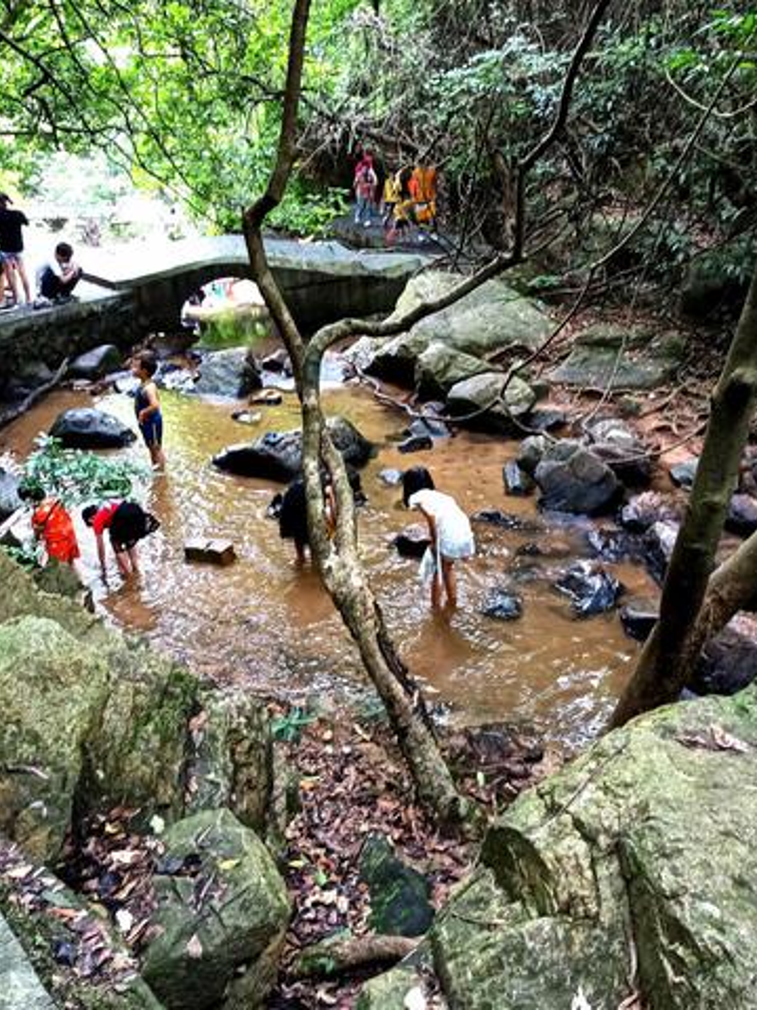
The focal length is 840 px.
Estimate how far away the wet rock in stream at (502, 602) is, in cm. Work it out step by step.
Endpoints: (481, 603), (522, 603)
True span ≈ 35.5 cm
Span in the image = 522 - 481 = 41 px
Depth = focal length · true span / span in the image = 840 · 35.5 / 41 = 727.3 cm
